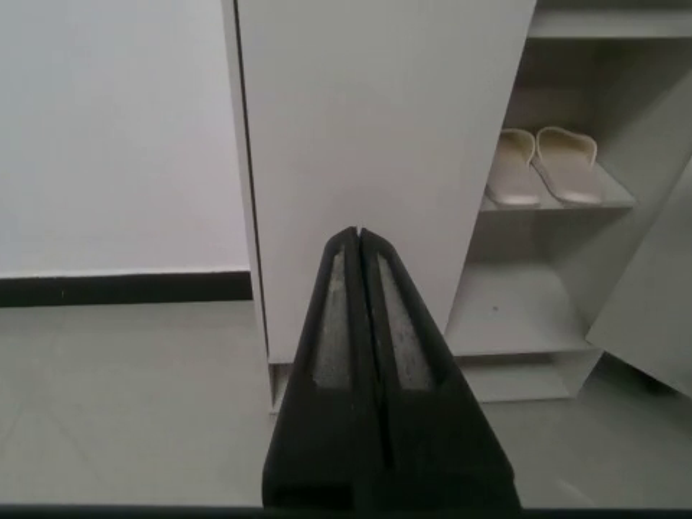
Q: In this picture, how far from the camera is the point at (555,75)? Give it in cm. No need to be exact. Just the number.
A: 68
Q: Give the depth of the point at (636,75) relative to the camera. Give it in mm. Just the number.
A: 592
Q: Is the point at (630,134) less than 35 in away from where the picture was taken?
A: Yep.
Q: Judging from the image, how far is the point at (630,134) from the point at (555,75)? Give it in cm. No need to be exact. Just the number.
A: 14
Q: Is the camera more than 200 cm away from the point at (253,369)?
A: Nope.
